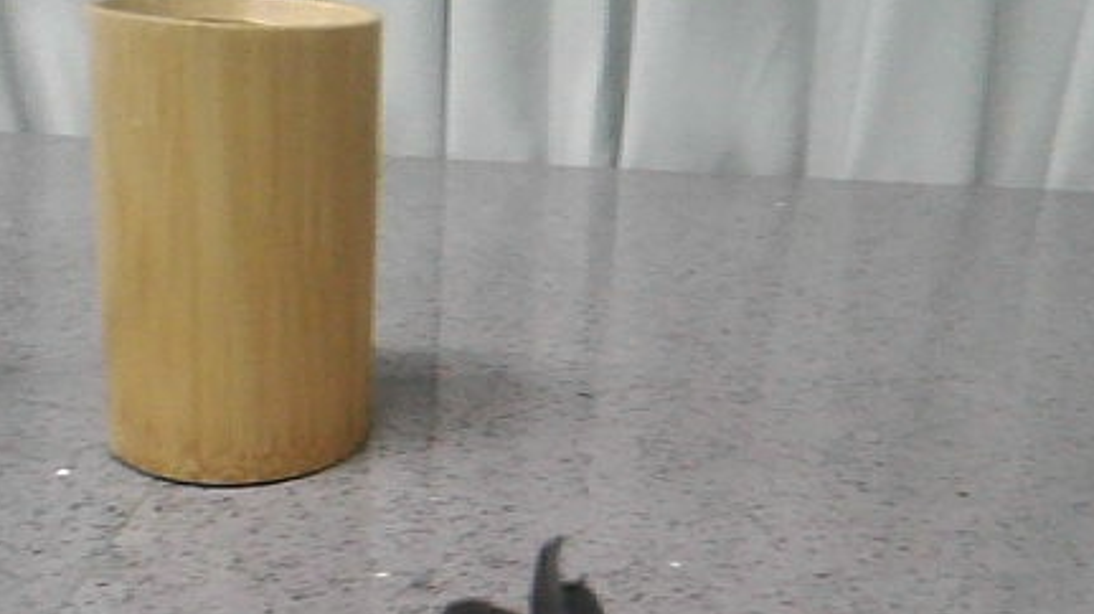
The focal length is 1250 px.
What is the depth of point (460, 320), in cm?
50.2
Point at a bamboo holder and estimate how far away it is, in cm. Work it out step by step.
Pixel: (234, 97)
Opposite edges: (100, 238), (374, 238)
Size in the image = 374 − 100 = 274 px
True size ≈ 7.6 cm
Depth = focal length × true size ÷ size in the image = 1250 × 7.6 ÷ 274 = 34.7 cm
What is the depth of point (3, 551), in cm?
32.4
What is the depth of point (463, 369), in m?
0.453
